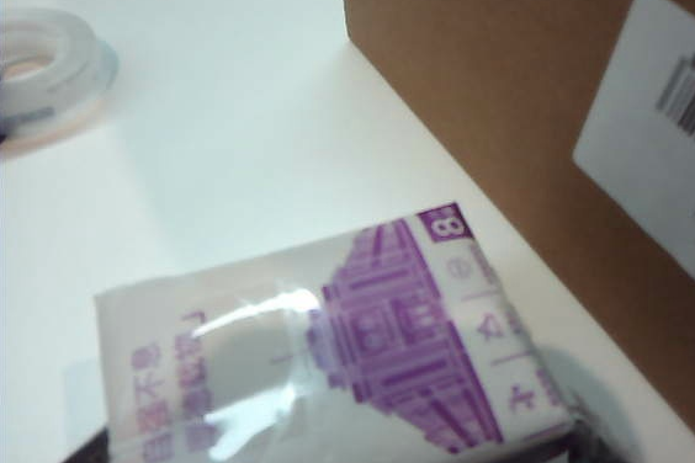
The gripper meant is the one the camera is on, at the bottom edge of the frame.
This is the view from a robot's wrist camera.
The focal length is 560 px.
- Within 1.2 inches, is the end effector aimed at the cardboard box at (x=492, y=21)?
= nope
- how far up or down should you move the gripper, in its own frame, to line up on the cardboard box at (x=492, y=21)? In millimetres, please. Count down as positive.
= -58
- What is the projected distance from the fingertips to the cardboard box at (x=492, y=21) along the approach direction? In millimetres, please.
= 65
